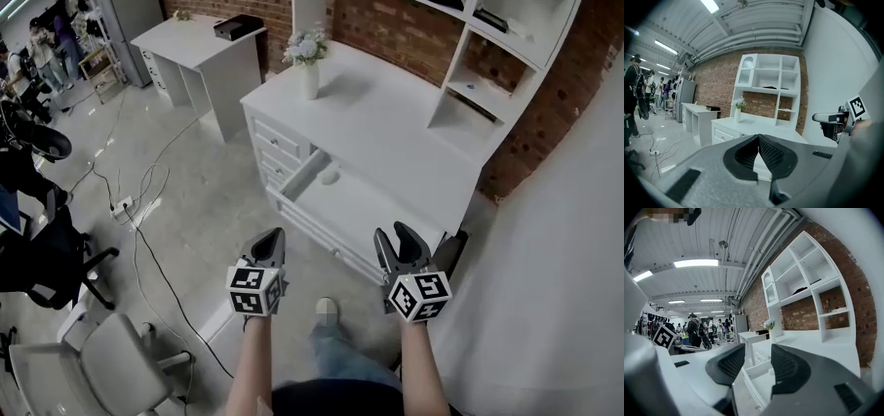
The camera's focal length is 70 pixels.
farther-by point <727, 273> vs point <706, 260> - 97 cm
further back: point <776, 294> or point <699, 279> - Point <699, 279>
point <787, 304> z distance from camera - 97 cm
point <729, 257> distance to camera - 150 cm
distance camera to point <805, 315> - 76 cm
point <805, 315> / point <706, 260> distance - 218 cm
